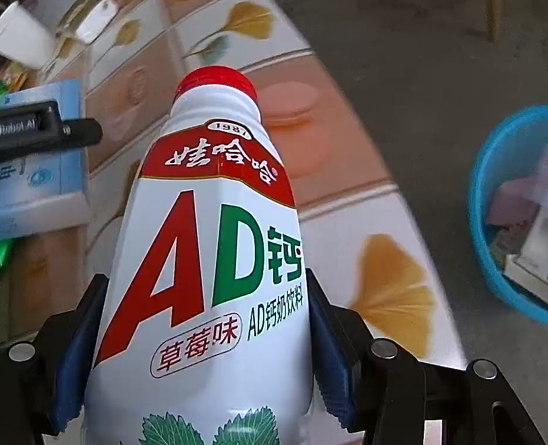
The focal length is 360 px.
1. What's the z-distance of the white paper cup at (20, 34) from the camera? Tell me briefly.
Close to 29.7 cm.
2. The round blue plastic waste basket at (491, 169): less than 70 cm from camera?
yes
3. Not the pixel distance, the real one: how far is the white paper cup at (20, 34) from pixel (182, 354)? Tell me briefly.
Close to 42.0 cm.
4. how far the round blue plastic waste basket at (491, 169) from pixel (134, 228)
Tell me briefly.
Just about 46.3 cm.
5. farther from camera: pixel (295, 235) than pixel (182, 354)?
yes
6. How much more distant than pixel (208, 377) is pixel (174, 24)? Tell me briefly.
Pixel (174, 24) sits 18.1 cm further back.
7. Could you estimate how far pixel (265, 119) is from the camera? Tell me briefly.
Close to 18.6 cm.
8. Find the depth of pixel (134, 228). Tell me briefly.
I'd estimate 9.6 cm.
